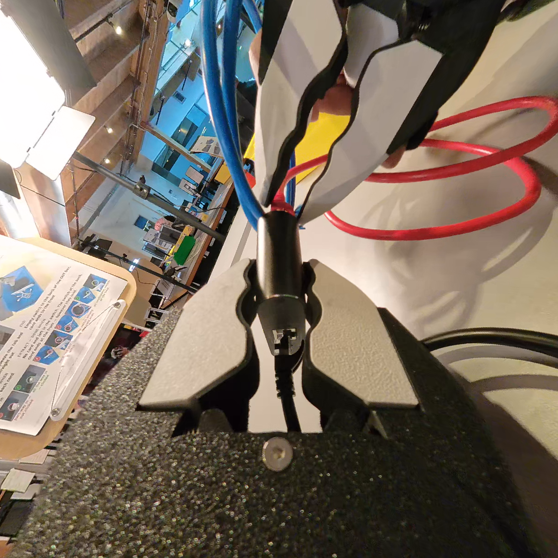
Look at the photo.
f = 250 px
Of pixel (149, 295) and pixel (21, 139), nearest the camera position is pixel (21, 139).
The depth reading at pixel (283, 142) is 0.13 metres.
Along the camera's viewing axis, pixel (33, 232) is 4.15 metres out.
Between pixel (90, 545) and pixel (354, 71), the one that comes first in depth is pixel (90, 545).
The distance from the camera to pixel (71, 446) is 0.05 metres.
